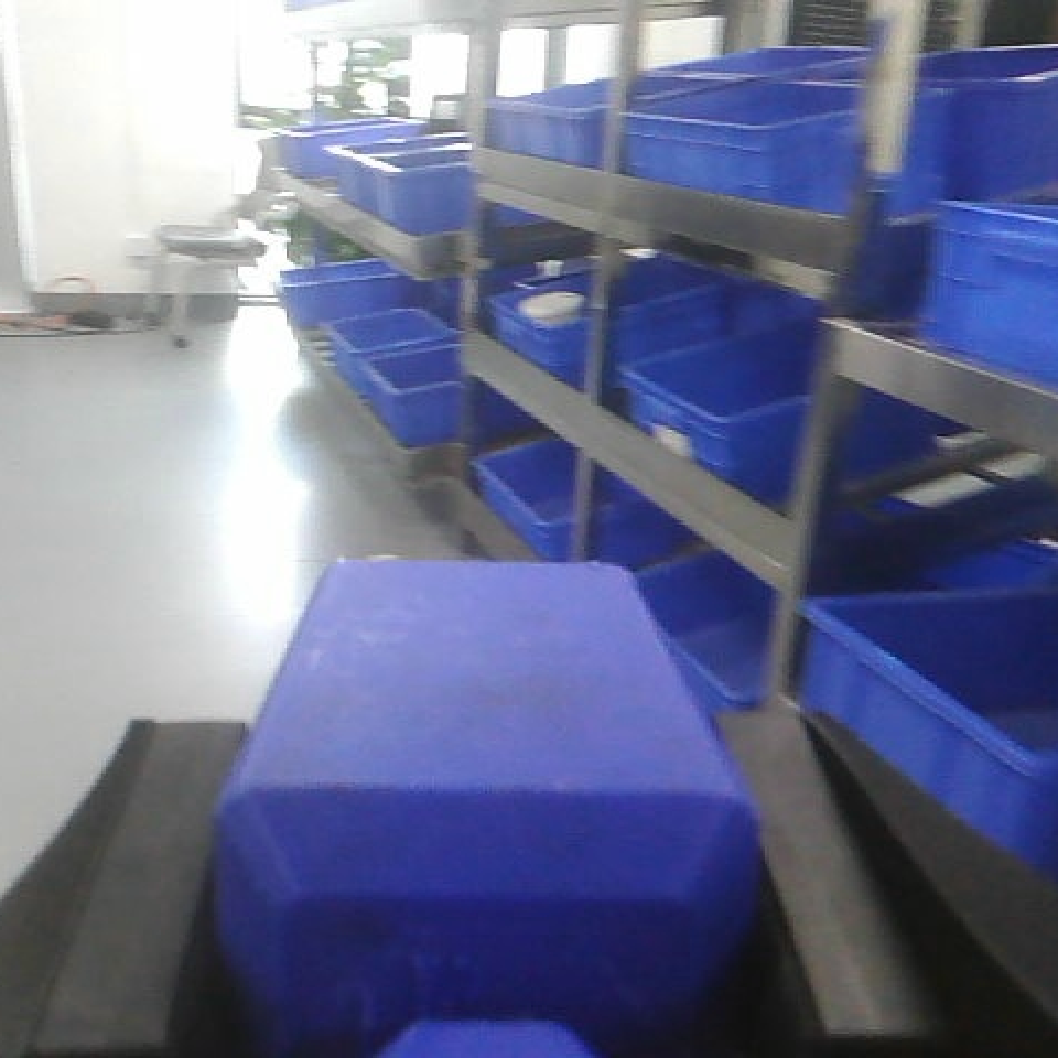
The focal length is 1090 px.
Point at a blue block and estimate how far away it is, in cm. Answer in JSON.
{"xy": [486, 810], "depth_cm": 8.2}
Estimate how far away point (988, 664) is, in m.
1.301
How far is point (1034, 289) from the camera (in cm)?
100.0
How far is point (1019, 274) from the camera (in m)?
1.009
